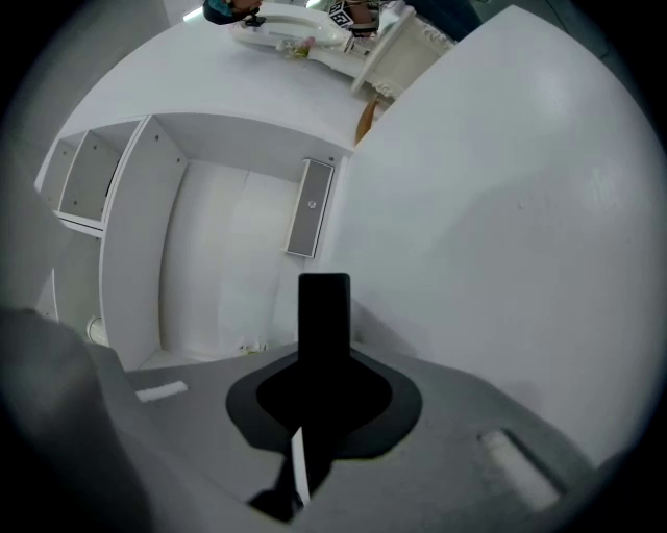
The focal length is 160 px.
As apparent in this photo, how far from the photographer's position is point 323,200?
364 mm

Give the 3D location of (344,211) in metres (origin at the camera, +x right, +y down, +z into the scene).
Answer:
(0.025, -0.100, 0.293)

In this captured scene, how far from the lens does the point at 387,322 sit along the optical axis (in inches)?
5.40

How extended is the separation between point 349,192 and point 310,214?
4.52 inches

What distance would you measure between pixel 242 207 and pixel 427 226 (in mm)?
516

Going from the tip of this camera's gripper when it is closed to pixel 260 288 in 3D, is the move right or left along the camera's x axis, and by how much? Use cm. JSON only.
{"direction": "left", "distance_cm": 22.7}

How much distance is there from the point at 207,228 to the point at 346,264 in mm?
468

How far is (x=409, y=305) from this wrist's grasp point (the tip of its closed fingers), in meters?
0.07

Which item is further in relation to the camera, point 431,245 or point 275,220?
point 275,220

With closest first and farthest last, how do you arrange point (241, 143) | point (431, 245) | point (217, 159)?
point (431, 245), point (241, 143), point (217, 159)

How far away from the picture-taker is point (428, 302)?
0.10 m

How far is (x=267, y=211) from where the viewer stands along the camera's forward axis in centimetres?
47.5

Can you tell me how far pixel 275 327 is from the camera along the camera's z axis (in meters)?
0.50

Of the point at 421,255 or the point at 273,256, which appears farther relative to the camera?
the point at 273,256

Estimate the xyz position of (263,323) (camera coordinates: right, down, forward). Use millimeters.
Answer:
(-235, 204, 497)

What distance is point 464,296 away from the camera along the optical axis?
0.08m

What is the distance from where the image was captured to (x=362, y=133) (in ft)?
1.65

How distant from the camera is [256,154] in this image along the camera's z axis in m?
0.35

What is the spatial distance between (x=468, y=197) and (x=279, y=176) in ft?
1.71

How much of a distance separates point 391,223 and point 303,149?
1.012 feet

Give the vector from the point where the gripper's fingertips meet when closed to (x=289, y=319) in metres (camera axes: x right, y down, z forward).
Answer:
(-0.136, 0.134, 0.400)

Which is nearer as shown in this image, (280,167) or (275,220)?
(280,167)

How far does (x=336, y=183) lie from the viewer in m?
0.33

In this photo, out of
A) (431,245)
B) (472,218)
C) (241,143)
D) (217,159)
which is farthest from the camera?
(217,159)

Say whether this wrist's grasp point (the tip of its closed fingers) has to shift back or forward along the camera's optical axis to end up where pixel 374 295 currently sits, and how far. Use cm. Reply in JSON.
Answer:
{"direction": "forward", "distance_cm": 5.7}

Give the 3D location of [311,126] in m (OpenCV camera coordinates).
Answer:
(-0.078, -0.525, 0.484)
